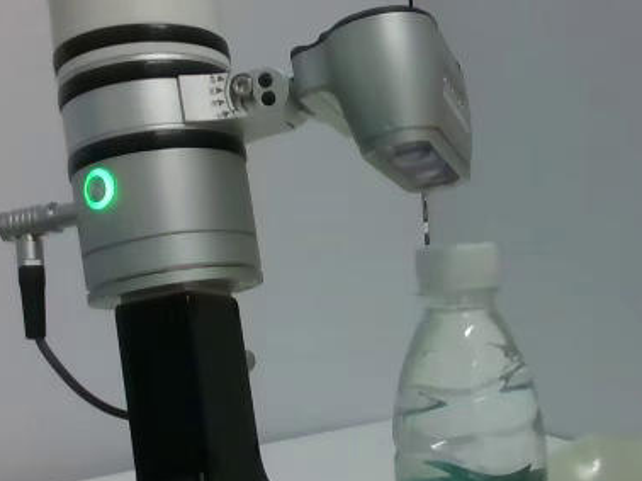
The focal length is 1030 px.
I'd like the distance from the camera to the surface at 296,318.
Approximately 36.0in.
distance camera the surface at 55,298
32.9in.
From the surface at 552,192, how far is the surface at 326,260?
My estimate is 8.7in.
Kindly provide the distance between the surface at 33,342 and the surface at 160,89.
That's roughly 21.4in.
I'd like the distance from the camera to the surface at 185,177.
That's 13.0in.
For this image, determine the depth of the surface at 160,89.
Looks like 13.1in.
Distance, the surface at 55,298 to the surface at 296,318?
Somewhere around 8.0in.
Camera-to-surface at 552,192 range?
I'd estimate 31.9in.
